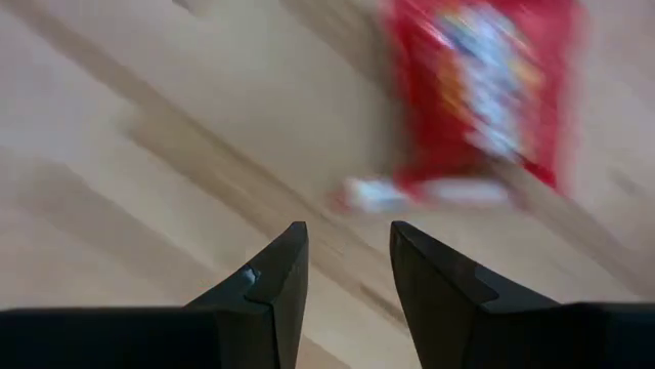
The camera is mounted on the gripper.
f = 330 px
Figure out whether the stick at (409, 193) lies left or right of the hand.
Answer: Right.
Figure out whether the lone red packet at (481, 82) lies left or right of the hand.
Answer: Right.
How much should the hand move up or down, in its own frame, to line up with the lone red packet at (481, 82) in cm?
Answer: 4.8 cm up.
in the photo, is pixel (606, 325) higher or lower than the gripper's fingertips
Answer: Lower.
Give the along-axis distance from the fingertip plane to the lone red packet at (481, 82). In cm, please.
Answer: 2.5 cm.
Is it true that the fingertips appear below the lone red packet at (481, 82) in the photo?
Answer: Yes.
